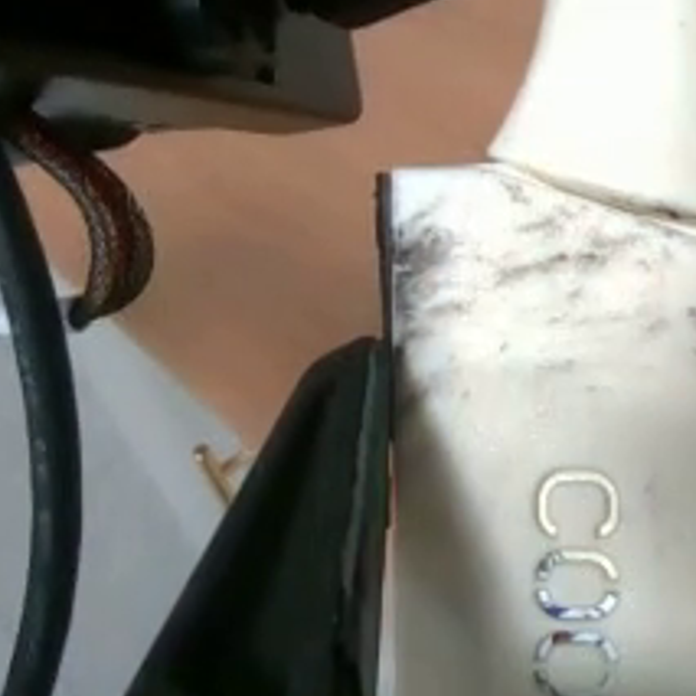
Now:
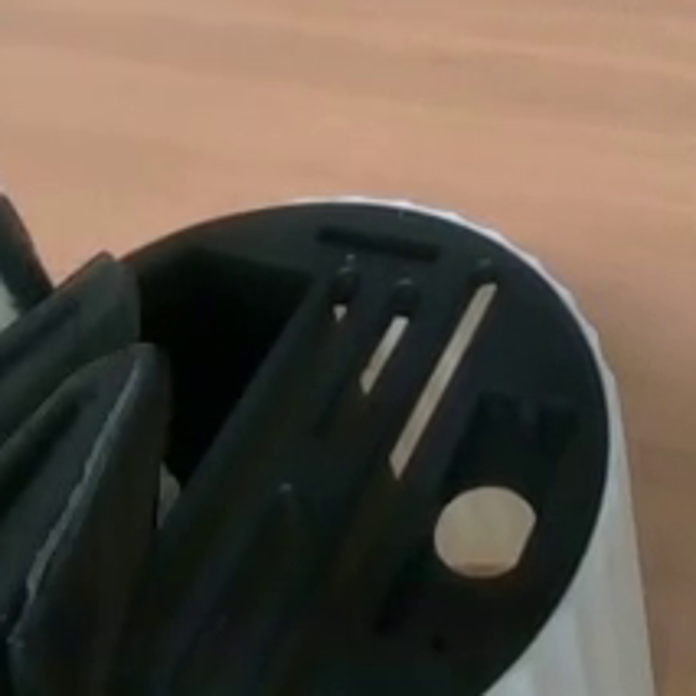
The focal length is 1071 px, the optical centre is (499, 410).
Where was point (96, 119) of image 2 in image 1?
out of view
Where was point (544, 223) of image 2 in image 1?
out of view
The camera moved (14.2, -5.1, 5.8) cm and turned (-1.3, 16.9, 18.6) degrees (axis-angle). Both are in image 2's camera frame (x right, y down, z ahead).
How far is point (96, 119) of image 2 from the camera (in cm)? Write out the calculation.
Match in image 1: out of view, so can't triangulate
Depth by eye ≈ 69.1 cm
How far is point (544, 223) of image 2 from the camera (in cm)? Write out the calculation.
Match in image 1: out of view, so can't triangulate
Depth by eye ≈ 56.0 cm
